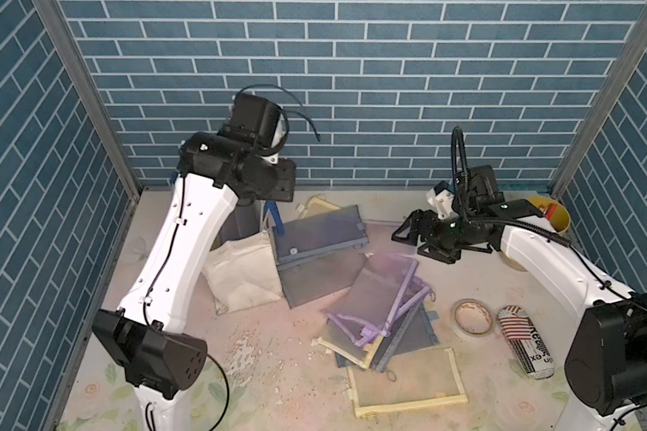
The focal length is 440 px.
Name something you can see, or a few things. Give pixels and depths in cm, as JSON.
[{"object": "striped flag drink can", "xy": [520, 332], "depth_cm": 92.7}]
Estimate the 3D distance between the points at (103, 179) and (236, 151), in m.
0.75
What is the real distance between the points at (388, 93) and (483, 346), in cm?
60.7
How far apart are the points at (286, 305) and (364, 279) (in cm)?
18.9
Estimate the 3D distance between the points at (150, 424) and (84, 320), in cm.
55.8
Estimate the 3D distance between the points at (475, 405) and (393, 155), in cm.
63.8
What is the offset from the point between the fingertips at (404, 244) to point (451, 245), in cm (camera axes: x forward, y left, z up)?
-10.7, -6.7, 0.3
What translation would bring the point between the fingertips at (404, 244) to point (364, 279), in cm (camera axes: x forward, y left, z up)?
12.8, 7.0, -8.4
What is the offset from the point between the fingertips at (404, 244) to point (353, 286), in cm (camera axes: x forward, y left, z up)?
10.5, 9.7, -9.8
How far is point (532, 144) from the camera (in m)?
1.17
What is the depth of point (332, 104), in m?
1.06
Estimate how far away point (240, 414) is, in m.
0.85
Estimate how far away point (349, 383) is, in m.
0.88
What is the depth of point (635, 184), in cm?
96.0
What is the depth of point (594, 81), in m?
1.02
